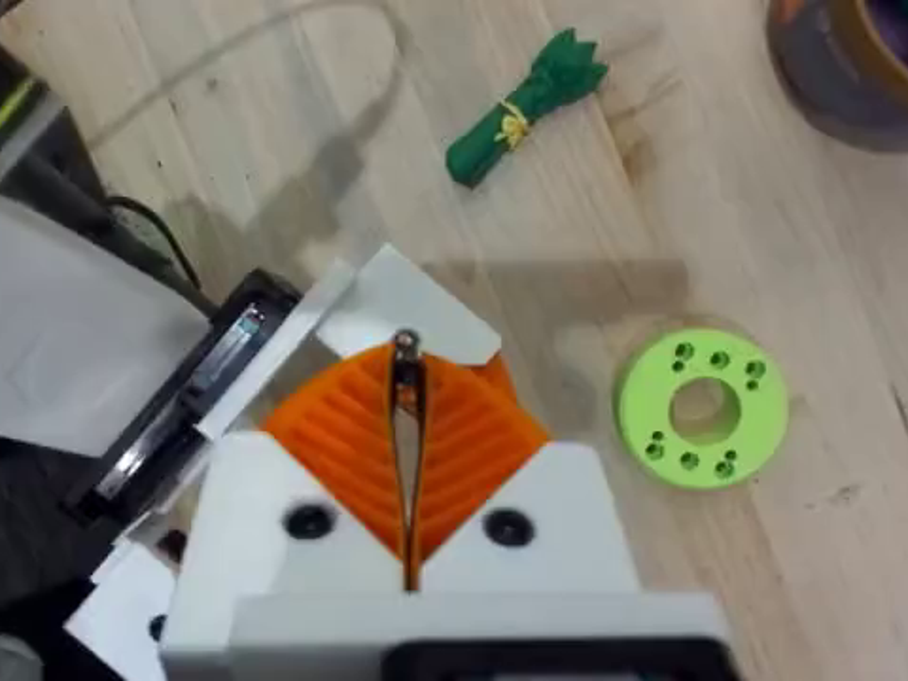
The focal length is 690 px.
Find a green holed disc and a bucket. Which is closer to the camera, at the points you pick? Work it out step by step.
Green holed disc: pixel (702, 366), depth ≈ 37.3 cm
Bucket: pixel (865, 97), depth ≈ 31.9 cm
Depths: 31.9 < 37.3
Closer to the camera: bucket
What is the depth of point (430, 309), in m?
0.231
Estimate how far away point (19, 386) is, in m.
0.181
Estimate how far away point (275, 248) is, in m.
0.414
